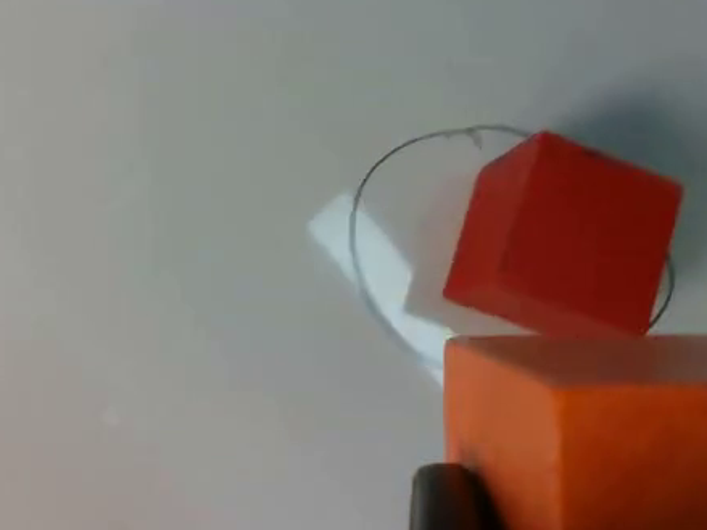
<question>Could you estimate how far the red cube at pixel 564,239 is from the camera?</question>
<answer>The red cube at pixel 564,239 lies at roughly 29.7 centimetres from the camera.</answer>
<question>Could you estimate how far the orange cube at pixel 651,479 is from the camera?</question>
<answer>The orange cube at pixel 651,479 lies at roughly 9.2 centimetres from the camera.</answer>
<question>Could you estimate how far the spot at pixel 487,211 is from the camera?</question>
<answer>The spot at pixel 487,211 lies at roughly 32.7 centimetres from the camera.</answer>
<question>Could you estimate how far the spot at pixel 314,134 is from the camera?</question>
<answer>The spot at pixel 314,134 lies at roughly 34.6 centimetres from the camera.</answer>
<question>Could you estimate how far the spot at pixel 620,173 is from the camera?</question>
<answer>The spot at pixel 620,173 lies at roughly 30.4 centimetres from the camera.</answer>
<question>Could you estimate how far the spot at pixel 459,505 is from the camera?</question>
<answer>The spot at pixel 459,505 lies at roughly 10.2 centimetres from the camera.</answer>
